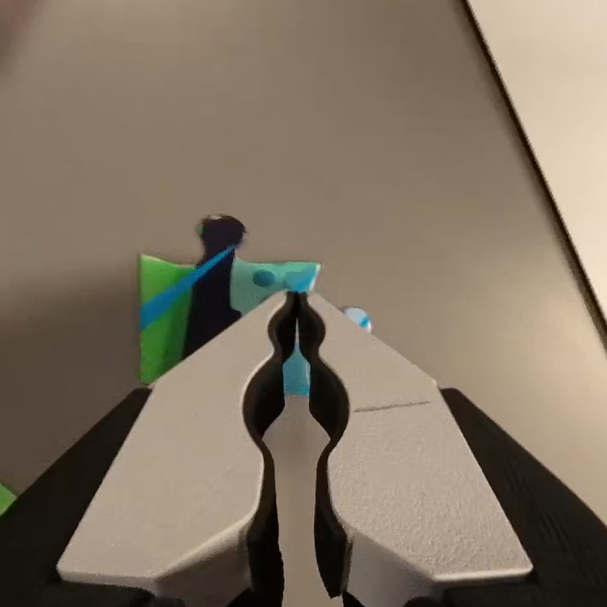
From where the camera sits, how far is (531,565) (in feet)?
0.207

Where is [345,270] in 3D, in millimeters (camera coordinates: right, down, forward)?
(13, -9, 161)

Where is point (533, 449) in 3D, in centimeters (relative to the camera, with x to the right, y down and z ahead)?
(7.8, 5.0, 16.6)

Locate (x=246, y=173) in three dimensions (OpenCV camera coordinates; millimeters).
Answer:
(-18, -39, 159)

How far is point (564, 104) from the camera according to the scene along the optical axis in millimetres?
150

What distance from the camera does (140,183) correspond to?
16.0cm

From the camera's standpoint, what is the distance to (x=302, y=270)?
0.530 ft

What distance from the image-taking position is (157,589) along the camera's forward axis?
0.199 ft

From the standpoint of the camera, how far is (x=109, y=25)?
0.155 metres

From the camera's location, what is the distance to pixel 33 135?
0.522 ft

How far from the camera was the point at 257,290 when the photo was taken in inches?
6.41

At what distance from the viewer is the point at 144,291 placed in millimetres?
164
